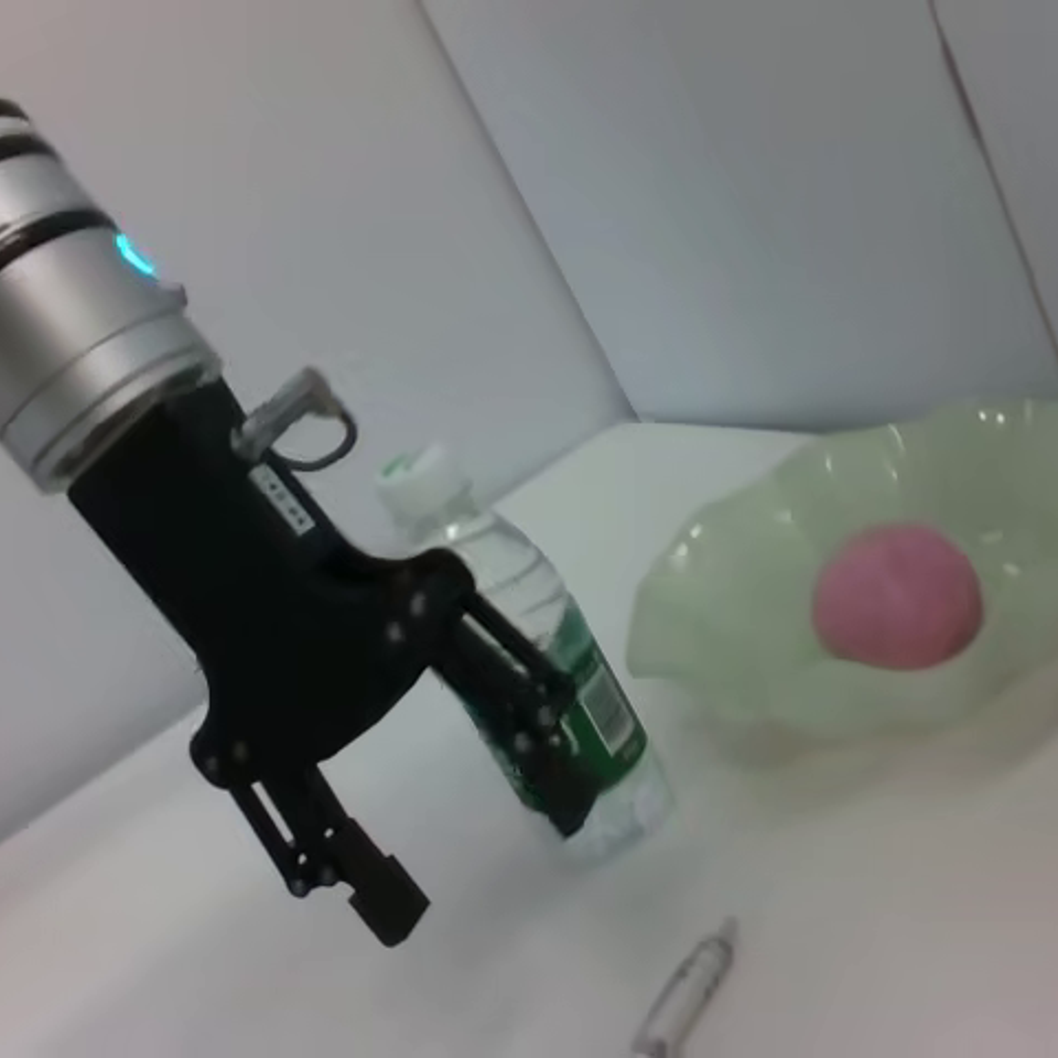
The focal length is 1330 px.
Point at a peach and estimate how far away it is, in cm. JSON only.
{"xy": [895, 596], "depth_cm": 51.0}
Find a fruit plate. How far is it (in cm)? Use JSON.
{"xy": [1043, 452], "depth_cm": 56.9}
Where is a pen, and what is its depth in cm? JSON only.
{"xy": [684, 992], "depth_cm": 43.4}
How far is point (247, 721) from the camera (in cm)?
37.1
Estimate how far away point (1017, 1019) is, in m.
0.376
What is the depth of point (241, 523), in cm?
36.0
